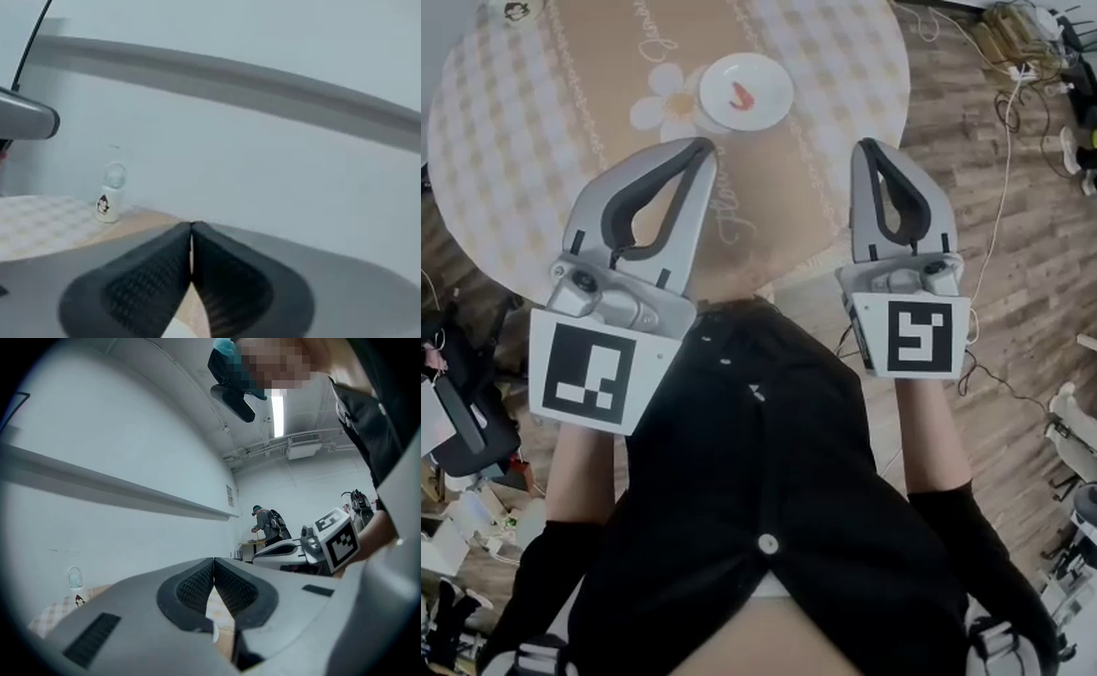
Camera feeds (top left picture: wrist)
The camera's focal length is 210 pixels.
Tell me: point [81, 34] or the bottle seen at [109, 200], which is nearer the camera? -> the bottle seen at [109, 200]
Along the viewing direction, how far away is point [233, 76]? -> about 94.7 centimeters
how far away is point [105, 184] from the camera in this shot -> about 70.3 centimeters
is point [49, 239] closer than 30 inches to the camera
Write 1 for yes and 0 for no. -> 1
